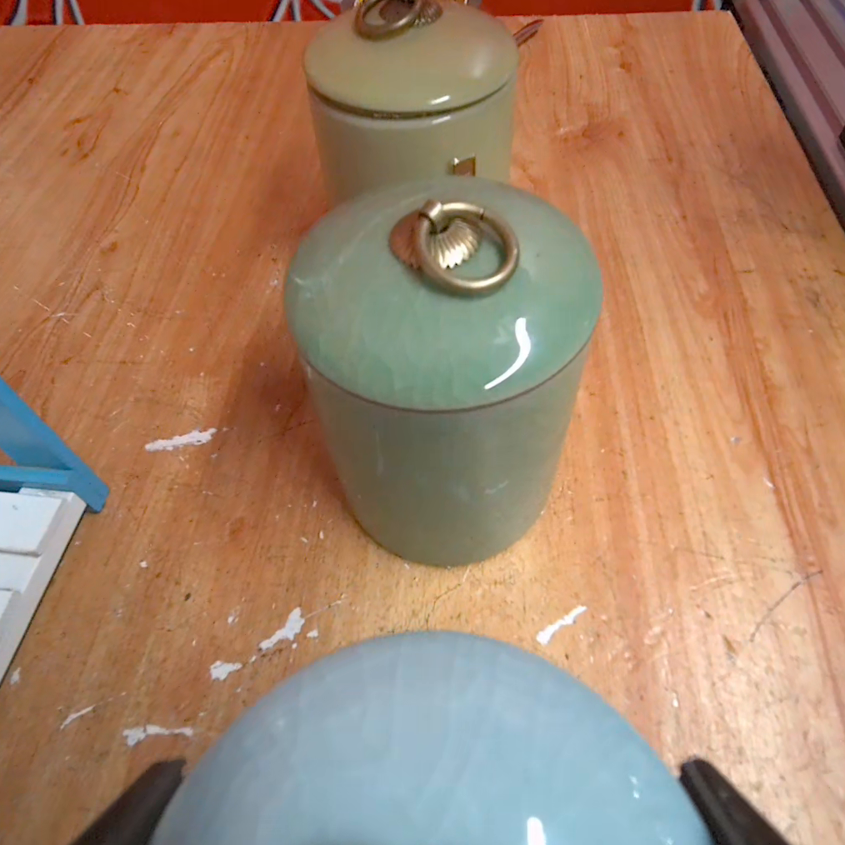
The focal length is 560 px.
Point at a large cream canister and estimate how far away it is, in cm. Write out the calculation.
Position in the image: (407, 64)
Edges: (310, 100), (516, 74)
Apparent size = √((516 - 310)² + (100 - 74)²) = 208 px
Real size ≈ 7.3 cm
Depth = focal length · real size / apparent size = 560 · 7.3 / 208 = 19.7 cm
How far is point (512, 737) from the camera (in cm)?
7.2
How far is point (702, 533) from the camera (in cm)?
19.3
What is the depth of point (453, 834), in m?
0.064
